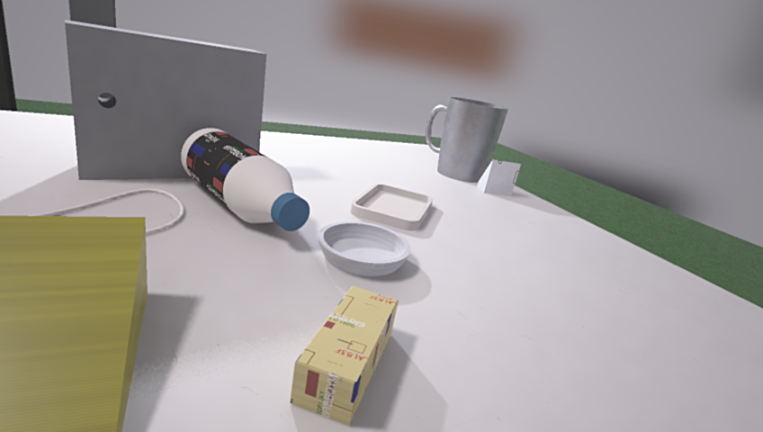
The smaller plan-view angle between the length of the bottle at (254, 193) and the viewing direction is 46 degrees.
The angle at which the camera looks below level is 21 degrees.
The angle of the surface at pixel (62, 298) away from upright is 71 degrees.
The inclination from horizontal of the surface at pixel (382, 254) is 0 degrees.
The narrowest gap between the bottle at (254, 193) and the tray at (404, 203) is 7 centimetres.
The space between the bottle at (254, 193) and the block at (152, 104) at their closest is 1 centimetre.
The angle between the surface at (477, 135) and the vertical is 4 degrees.
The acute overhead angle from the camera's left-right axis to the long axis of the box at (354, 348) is 74 degrees.
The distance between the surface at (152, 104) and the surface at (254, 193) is 17 centimetres.
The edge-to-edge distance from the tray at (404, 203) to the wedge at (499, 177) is 14 centimetres.
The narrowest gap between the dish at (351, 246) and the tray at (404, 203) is 5 centimetres.
